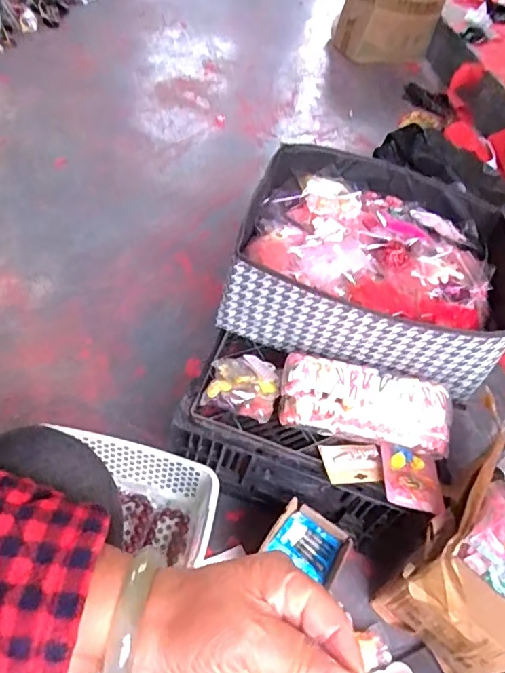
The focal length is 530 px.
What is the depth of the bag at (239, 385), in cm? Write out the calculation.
Opposite edges: (212, 377), (279, 395)
Real size ≈ 9.6 cm
Size in the image = √((279 - 212)² + (395 - 377)²) = 69 px
Distance = focal length · real size / size in the image = 530 · 9.6 / 69 = 73.7 cm
